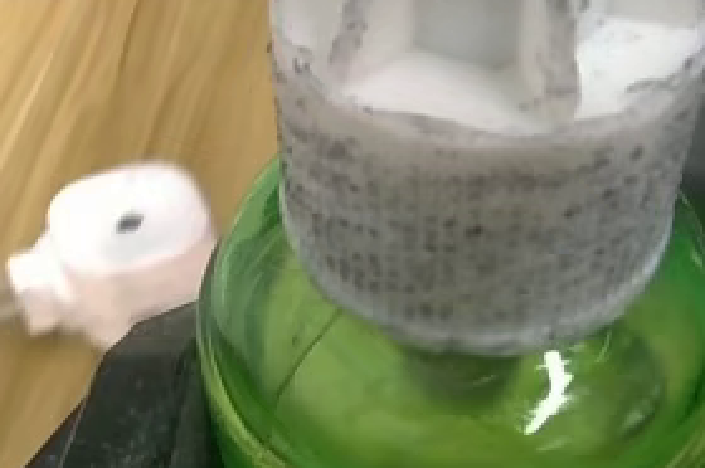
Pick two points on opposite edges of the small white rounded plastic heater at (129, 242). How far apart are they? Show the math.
Actual size ~ 7.5 cm
Endpoints: (12, 309), (205, 200)
Size in pixels = sqrt((205 - 12)**2 + (309 - 200)**2) = 222 px
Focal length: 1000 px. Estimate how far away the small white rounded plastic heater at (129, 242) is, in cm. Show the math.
Depth = focal length * actual size / size in pixels = 1000 * 7.5 / 222 = 33.8 cm
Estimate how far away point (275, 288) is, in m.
0.07
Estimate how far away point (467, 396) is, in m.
0.06
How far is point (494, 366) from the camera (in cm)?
6.3
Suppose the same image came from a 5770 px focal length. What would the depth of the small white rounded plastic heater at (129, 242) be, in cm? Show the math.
Depth = focal length * actual size / size in pixels = 5770 * 7.5 / 222 = 194.9 cm
